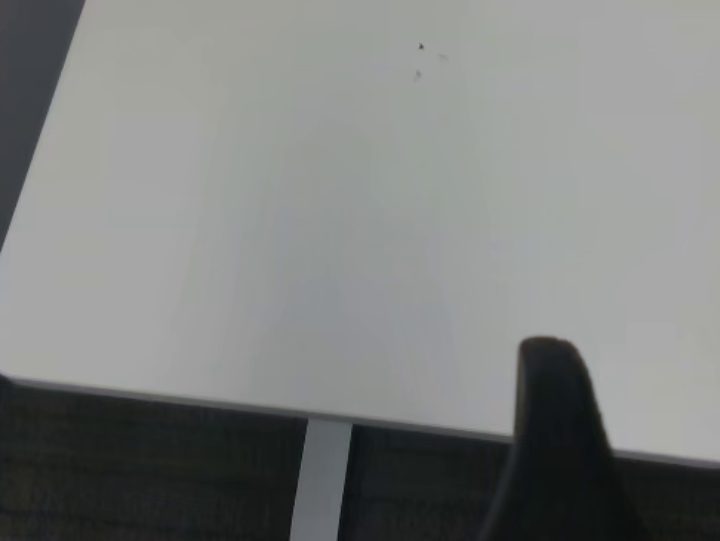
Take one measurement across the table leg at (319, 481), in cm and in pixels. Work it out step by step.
Real size: about 5.8 cm
Edges: (300, 479), (343, 484)
Size in the image = sqrt((343 - 300)^2 + (484 - 479)^2) = 43 px
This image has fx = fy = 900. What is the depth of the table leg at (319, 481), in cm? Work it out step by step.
Depth = focal length * real size / size in the image = 900 * 5.8 / 43 = 121.4 cm
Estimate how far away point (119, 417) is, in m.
1.33
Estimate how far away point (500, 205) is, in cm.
51.2
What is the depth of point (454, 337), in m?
0.48
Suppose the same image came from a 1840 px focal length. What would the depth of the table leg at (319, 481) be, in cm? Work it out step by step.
Depth = focal length * real size / size in the image = 1840 * 5.8 / 43 = 248.2 cm
